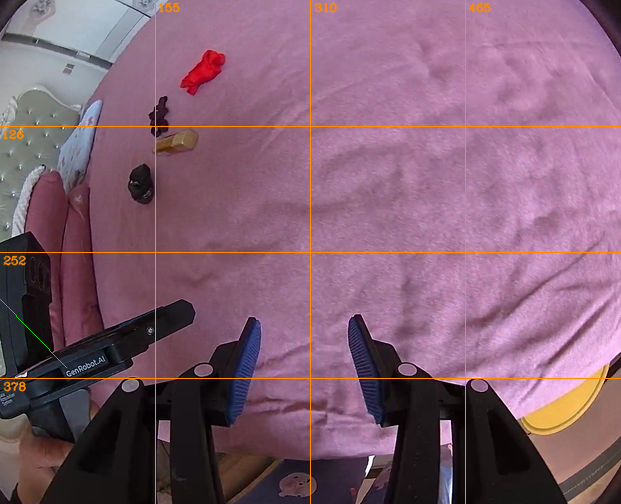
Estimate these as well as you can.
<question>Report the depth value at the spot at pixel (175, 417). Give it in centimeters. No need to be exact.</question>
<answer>5</answer>
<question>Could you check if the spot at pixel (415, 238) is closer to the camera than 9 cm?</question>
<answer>No.</answer>
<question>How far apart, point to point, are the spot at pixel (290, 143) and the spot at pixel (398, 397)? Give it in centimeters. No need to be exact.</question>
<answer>26</answer>
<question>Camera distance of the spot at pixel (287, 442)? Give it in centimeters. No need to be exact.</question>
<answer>23</answer>
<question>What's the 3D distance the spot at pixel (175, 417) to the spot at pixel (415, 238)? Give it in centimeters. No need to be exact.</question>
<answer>20</answer>
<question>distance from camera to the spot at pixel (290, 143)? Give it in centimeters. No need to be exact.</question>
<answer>26</answer>
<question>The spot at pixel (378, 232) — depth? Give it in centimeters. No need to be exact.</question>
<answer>22</answer>
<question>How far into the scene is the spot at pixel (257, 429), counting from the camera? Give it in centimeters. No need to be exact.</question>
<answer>25</answer>
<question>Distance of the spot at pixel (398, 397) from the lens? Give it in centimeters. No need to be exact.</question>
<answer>7</answer>
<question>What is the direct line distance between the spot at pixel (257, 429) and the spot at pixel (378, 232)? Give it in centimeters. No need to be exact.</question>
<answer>27</answer>
